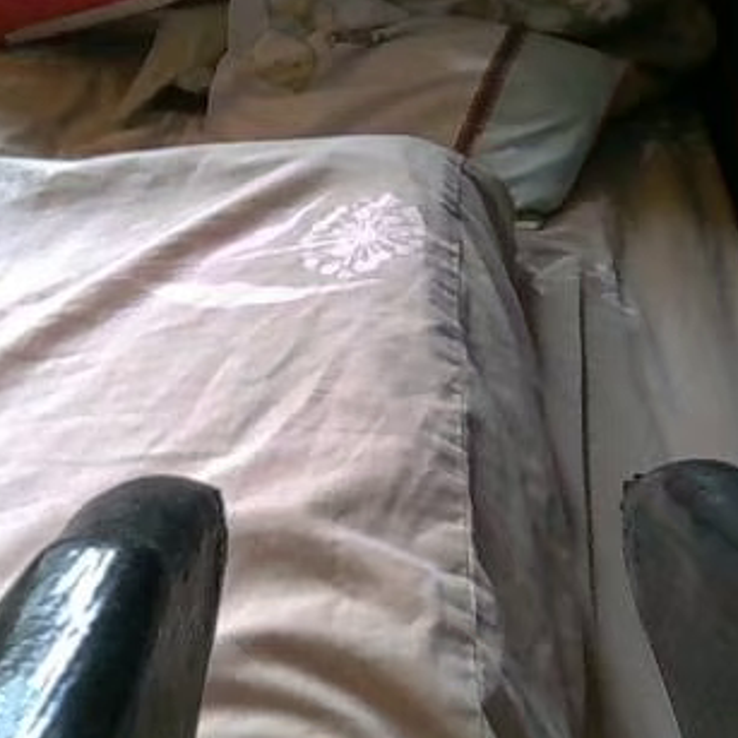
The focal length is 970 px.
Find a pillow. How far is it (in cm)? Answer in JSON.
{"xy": [325, 58], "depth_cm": 69.3}
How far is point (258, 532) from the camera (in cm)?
31.9
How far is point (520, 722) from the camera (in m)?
0.297
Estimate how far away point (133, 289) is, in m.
0.442
